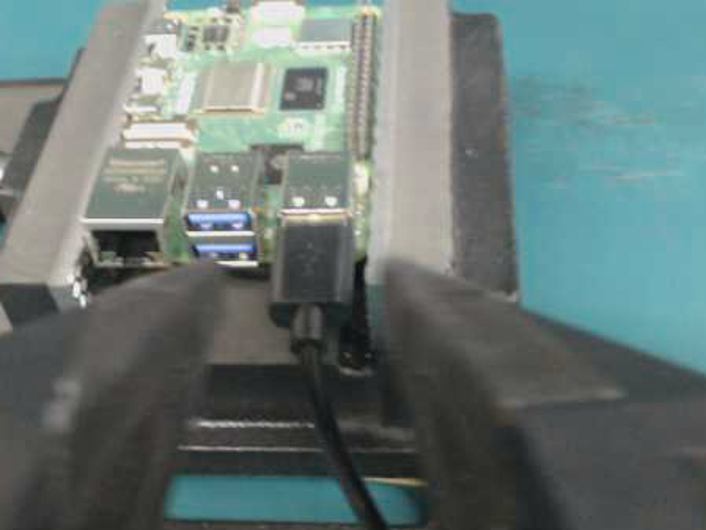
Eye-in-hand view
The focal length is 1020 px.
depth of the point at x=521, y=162 about 291 mm
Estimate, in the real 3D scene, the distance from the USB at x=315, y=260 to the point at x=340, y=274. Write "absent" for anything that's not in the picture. about 5 mm
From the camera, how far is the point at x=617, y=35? about 331 mm
